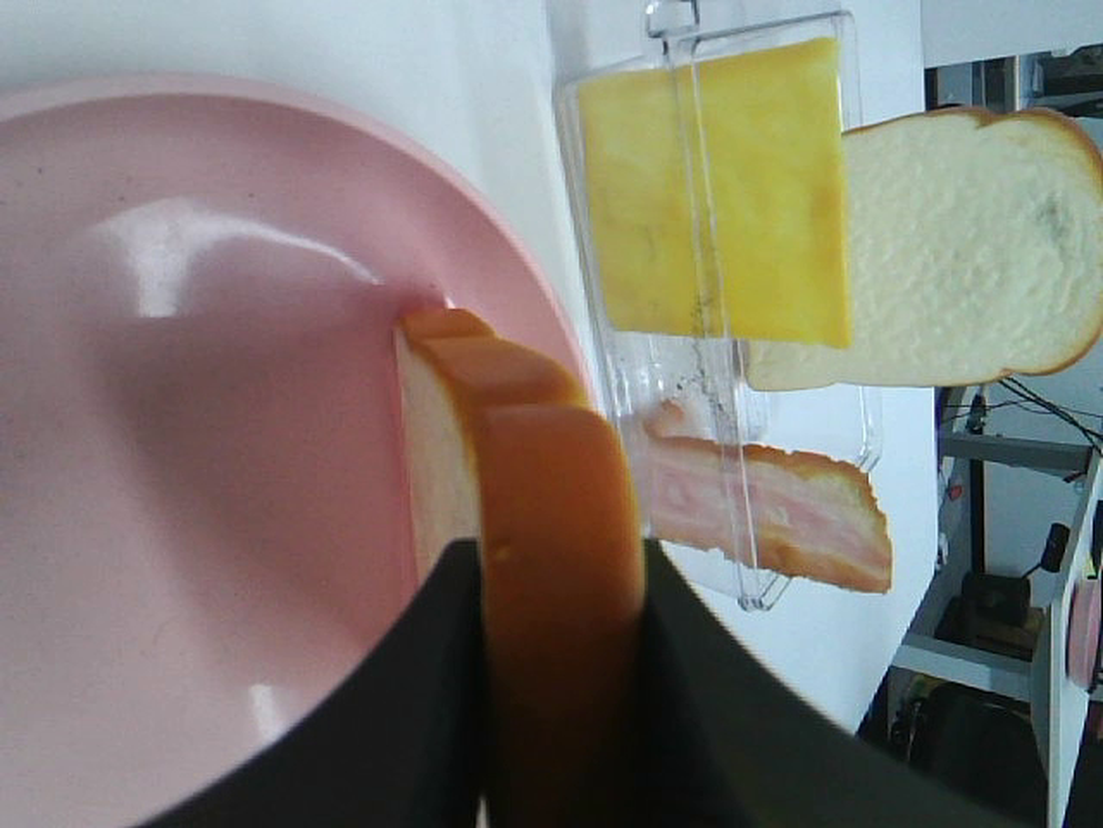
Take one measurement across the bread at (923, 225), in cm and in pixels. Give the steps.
Physical size ≈ 10.0 cm
Edges: (921, 117), (927, 386)
Size in pixels = √((927 - 921)² + (386 - 117)²) = 269 px
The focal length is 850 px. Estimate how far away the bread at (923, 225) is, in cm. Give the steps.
Depth = focal length × physical size / size in pixels = 850 × 10.0 / 269 = 31.6 cm
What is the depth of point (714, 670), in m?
0.083
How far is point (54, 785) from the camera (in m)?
0.154
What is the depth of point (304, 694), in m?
0.197
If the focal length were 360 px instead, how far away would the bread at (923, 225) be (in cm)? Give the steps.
Depth = focal length × physical size / size in pixels = 360 × 10.0 / 269 = 13.4 cm
